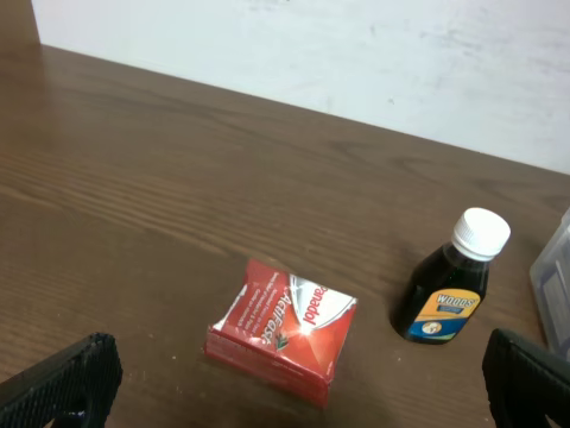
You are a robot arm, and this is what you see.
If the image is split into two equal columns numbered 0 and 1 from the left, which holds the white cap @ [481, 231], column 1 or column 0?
column 1

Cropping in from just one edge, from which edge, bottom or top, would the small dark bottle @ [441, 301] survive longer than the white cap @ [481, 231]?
top

